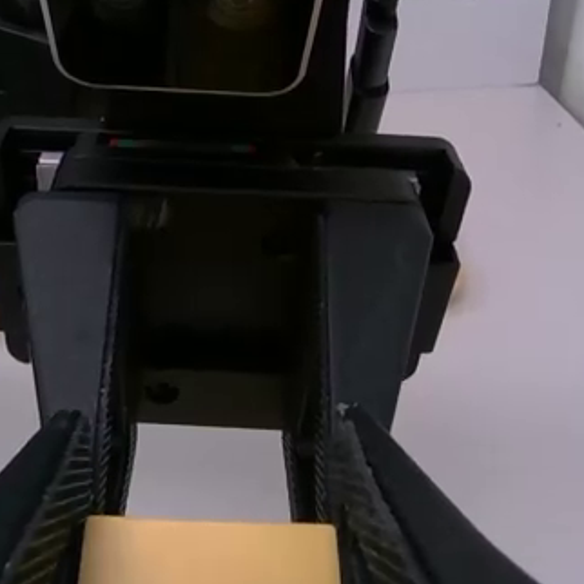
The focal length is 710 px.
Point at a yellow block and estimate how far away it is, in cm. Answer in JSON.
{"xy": [142, 566], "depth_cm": 8.4}
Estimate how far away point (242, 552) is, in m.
0.086
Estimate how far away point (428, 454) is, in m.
0.390
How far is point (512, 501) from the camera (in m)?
0.361
